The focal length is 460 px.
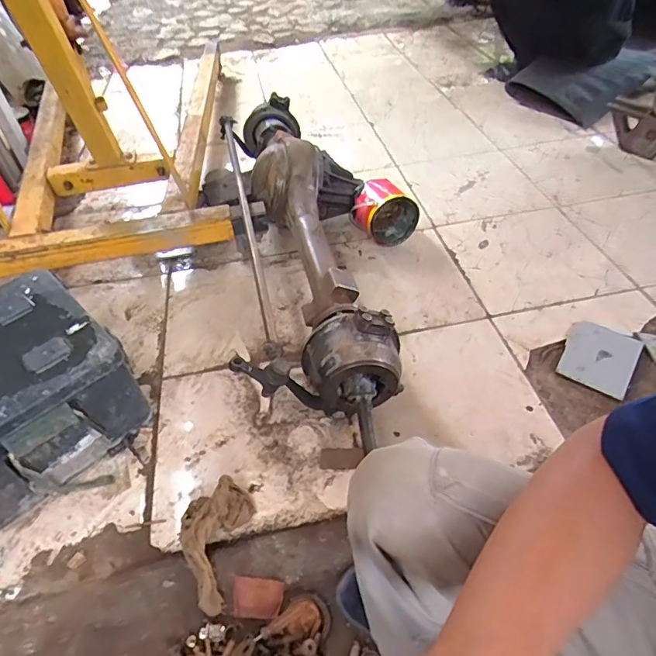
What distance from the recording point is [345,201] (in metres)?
1.38

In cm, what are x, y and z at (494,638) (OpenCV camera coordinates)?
(9.3, 17.4, 26.0)

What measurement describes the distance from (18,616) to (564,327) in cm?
120.5

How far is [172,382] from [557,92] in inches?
63.93

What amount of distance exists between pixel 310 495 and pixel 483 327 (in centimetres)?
57.9

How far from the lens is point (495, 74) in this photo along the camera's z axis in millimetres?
2049

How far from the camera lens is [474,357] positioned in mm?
1070

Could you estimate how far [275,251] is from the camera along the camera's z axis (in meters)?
1.46

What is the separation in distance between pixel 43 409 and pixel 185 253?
28.53 inches

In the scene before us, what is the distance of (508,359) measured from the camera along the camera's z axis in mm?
1057

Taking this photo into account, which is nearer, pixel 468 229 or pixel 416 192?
pixel 468 229

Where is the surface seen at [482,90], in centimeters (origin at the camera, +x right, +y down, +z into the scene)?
(66.5, -102.1, 199.6)

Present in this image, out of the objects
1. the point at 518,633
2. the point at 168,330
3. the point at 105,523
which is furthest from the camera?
the point at 168,330

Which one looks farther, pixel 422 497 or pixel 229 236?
pixel 229 236

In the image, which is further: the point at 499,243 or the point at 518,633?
the point at 499,243

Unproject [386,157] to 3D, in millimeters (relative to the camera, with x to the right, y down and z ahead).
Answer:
(221, -646, 1754)

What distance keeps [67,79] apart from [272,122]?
598 millimetres

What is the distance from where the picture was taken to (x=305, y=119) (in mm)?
2036

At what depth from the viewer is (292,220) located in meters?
1.25

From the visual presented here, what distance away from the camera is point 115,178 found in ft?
4.92

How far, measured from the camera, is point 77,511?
883 mm

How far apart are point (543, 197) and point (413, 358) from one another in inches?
30.83

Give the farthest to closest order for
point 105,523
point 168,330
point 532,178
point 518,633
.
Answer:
1. point 532,178
2. point 168,330
3. point 105,523
4. point 518,633
